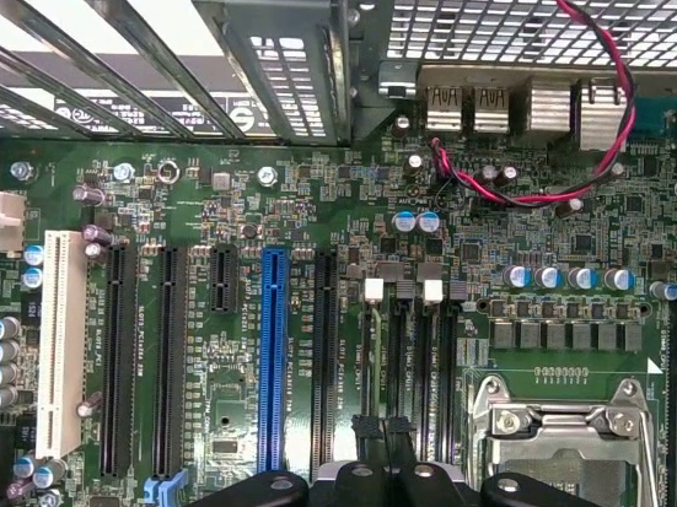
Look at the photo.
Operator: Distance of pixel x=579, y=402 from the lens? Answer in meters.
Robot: ~0.191 m
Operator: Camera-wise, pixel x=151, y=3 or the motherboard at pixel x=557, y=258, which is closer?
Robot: Pixel x=151, y=3
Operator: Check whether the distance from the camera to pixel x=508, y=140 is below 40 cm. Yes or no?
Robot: Yes
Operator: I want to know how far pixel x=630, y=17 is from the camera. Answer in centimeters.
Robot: ~12.5 cm
